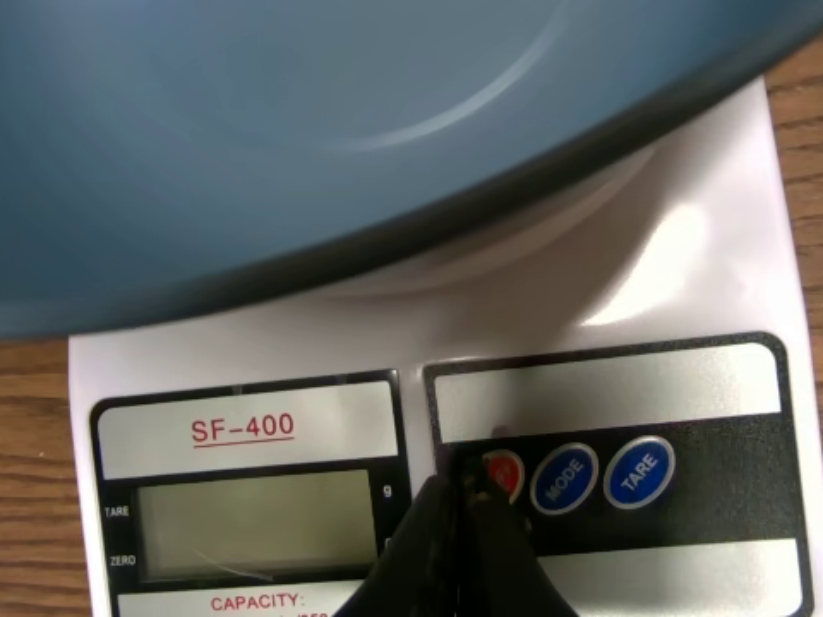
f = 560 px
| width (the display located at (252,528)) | 20 mm |
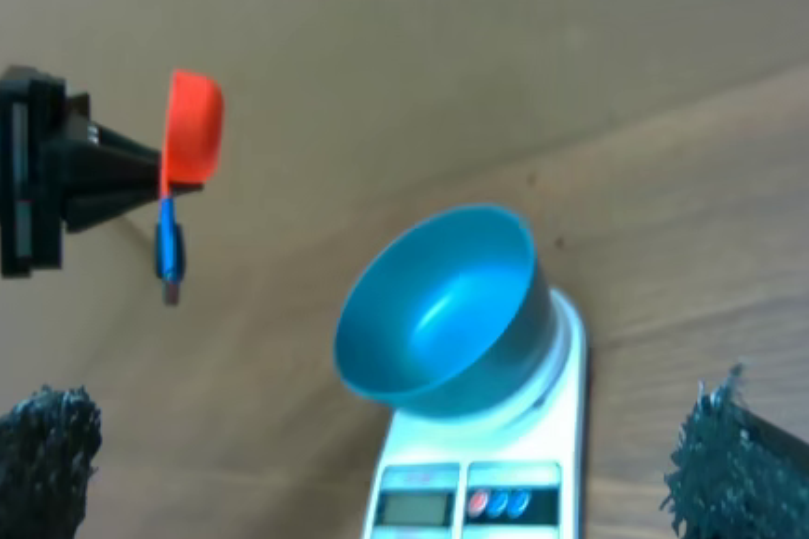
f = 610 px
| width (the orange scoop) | 29 mm |
